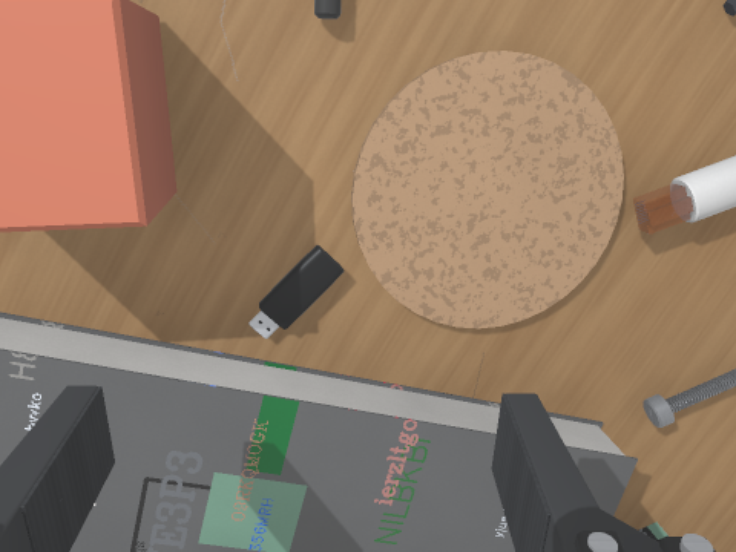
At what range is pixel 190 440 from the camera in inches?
7.54

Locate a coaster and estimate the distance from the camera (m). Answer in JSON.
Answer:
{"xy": [486, 189], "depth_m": 0.203}

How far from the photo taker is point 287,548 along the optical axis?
0.209 m

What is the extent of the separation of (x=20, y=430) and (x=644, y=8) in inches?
9.08

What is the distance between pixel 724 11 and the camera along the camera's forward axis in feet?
0.657

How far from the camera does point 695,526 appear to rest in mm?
265

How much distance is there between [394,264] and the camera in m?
0.206

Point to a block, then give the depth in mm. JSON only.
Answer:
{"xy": [26, 112], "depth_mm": 134}

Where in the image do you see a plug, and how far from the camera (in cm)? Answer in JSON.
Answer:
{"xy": [296, 292], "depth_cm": 20.1}

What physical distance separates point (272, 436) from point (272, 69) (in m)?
0.113

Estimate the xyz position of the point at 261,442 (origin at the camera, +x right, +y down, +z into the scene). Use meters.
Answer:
(-0.034, 0.052, 0.195)

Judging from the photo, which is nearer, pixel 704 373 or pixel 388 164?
pixel 388 164

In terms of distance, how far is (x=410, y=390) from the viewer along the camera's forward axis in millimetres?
225

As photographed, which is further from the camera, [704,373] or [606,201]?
[704,373]

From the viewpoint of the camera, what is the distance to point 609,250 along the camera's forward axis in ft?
0.722

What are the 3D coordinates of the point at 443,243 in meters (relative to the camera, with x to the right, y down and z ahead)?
(0.025, -0.011, 0.206)

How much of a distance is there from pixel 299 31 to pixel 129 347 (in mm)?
113

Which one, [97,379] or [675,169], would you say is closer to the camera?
[97,379]

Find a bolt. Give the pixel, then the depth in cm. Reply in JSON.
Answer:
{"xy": [693, 396], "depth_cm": 23.5}

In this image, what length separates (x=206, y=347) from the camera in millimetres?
210

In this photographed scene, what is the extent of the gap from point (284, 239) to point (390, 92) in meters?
0.057
